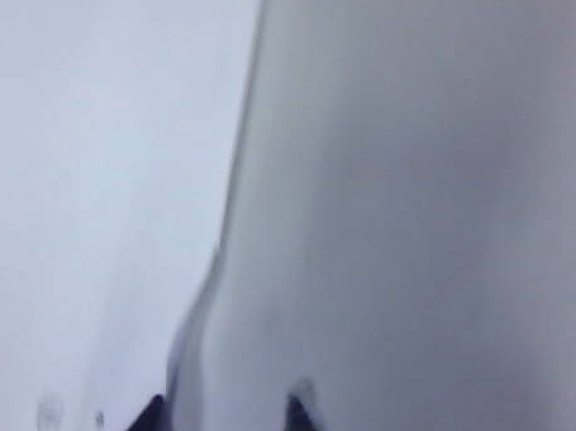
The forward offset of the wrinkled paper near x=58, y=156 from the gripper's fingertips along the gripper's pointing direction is 14cm.
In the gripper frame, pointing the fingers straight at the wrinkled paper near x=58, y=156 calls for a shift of 9cm to the left and 4cm down.
